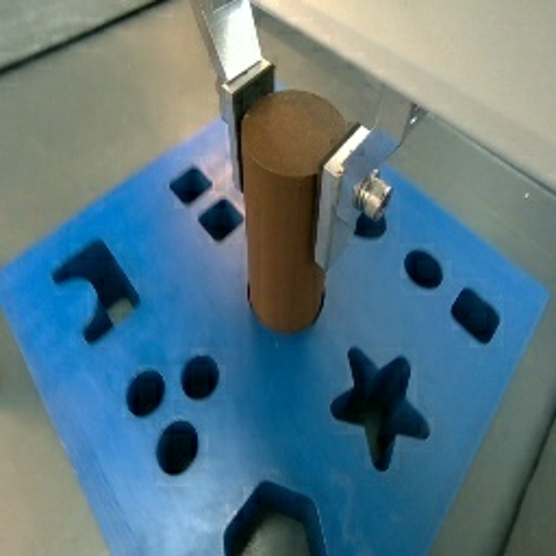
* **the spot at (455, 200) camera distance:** 30 centimetres.
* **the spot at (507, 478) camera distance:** 20 centimetres.
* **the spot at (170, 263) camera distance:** 20 centimetres.
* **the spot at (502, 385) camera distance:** 17 centimetres.
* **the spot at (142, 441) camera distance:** 15 centimetres.
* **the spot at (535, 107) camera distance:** 6 centimetres.
